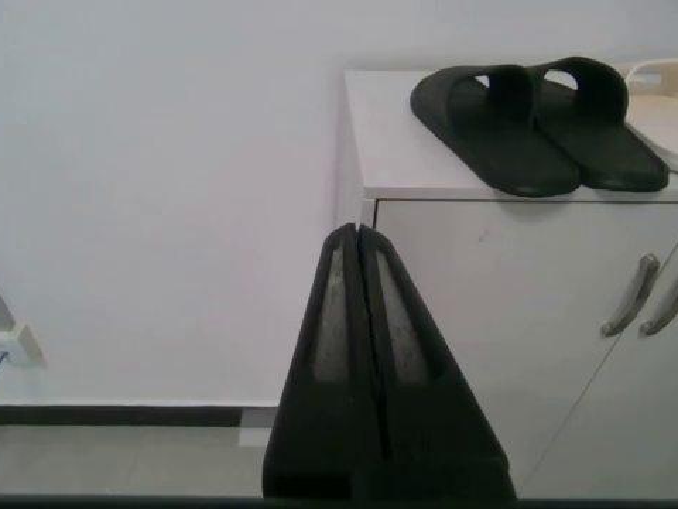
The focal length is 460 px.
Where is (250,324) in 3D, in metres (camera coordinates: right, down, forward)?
(-0.145, 0.113, 0.741)

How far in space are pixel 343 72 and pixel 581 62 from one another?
0.772ft

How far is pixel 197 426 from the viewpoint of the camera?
0.892 m

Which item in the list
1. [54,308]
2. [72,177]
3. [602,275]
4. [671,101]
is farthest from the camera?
[54,308]

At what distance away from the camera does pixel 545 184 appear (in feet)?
0.979

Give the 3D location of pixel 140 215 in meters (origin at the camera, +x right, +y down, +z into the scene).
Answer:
(-0.267, -0.052, 0.605)

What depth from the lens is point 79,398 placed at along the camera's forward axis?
834 mm

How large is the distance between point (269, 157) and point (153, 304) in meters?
0.313

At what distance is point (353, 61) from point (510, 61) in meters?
0.182

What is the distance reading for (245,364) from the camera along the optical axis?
31.57 inches

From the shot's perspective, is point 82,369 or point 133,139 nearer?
point 133,139

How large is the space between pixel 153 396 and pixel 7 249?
0.373 meters

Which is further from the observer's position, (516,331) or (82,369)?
(82,369)

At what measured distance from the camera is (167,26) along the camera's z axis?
1.578 ft

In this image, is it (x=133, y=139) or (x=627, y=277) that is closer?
(x=627, y=277)

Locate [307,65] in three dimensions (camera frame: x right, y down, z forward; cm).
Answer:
(-3.7, -21.1, 51.6)

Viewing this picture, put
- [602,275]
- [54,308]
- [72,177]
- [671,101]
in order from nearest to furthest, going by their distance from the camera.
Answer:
[602,275] → [671,101] → [72,177] → [54,308]

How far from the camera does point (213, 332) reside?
748 millimetres

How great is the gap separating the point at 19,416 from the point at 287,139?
0.765 metres

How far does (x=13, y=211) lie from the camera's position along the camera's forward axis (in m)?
0.586

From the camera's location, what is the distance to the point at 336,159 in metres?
0.572

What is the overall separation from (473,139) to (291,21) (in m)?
0.277

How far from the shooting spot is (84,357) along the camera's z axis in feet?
2.511
